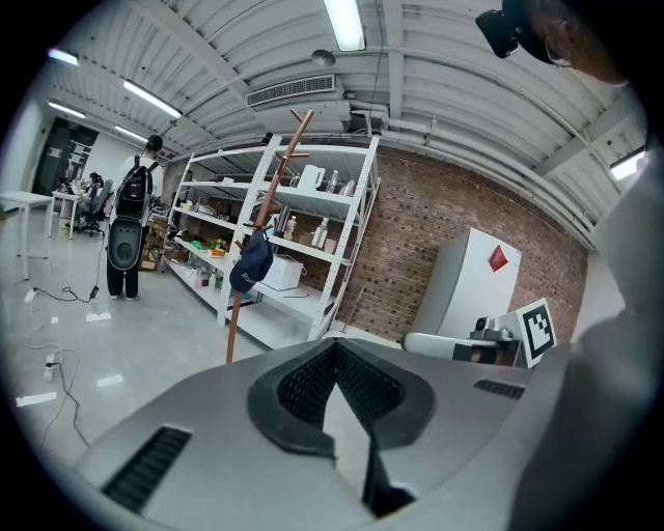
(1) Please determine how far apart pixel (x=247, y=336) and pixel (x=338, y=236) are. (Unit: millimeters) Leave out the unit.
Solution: 1414
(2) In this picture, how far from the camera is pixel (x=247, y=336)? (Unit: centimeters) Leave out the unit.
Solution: 136.7
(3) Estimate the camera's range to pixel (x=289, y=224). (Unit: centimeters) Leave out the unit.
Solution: 122.5
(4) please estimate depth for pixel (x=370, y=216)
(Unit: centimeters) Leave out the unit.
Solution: 163.4
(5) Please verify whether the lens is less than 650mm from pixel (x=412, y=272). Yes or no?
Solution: no
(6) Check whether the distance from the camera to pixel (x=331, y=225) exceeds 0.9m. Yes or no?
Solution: yes
